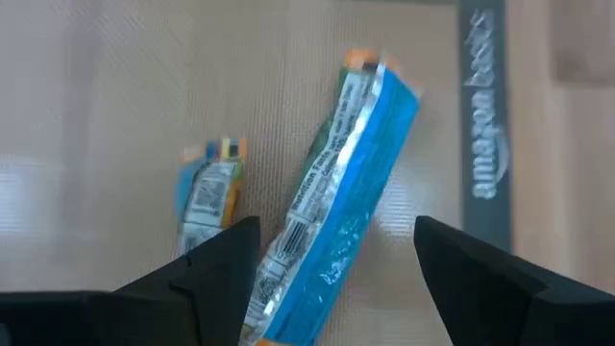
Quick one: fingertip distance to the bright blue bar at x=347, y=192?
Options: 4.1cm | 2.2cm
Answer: 2.2cm
